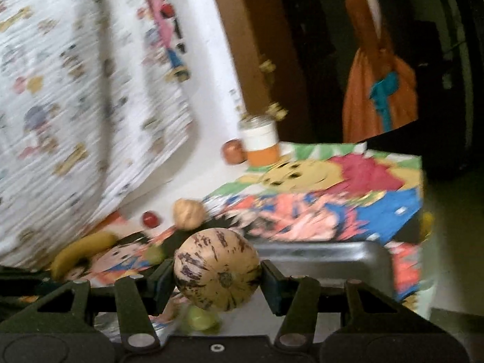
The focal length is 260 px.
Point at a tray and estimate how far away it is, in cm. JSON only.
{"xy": [335, 255], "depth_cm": 25.7}
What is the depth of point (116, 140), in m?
0.451
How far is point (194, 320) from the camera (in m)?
0.225
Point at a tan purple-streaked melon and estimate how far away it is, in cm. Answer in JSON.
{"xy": [216, 268], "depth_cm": 11.9}
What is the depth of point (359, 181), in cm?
39.5
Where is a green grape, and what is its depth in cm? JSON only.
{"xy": [200, 319], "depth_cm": 22.4}
